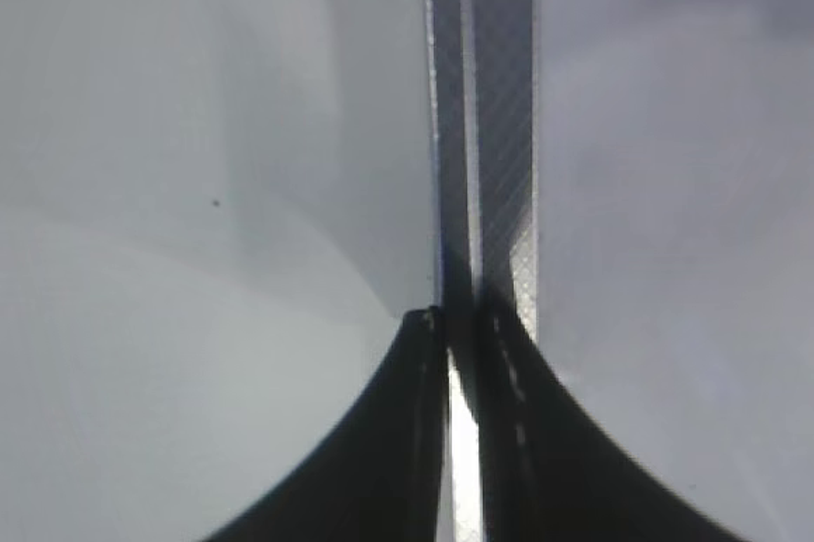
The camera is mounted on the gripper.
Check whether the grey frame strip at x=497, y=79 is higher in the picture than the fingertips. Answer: yes
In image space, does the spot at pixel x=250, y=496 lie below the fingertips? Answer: yes
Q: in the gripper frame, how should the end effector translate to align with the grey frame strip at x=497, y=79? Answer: right: 0.2 in / up: 2.1 in
